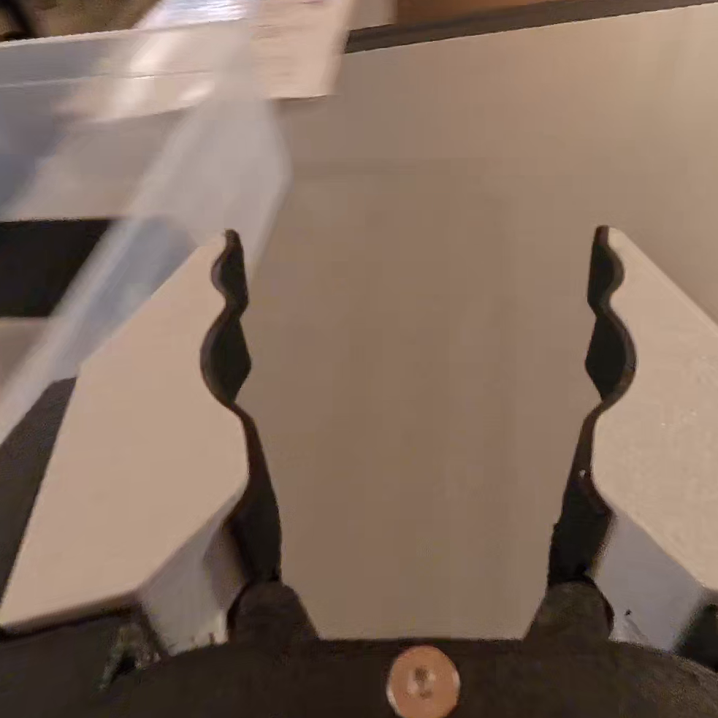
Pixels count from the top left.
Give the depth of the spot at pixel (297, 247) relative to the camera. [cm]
around 35.5 centimetres
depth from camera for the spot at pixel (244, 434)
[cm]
around 8.3 centimetres
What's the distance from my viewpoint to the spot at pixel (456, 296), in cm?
around 30.4 centimetres
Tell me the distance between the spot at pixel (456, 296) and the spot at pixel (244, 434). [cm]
around 23.5 centimetres
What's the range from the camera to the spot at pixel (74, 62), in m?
around 0.366 metres
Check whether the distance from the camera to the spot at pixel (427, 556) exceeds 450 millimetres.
no
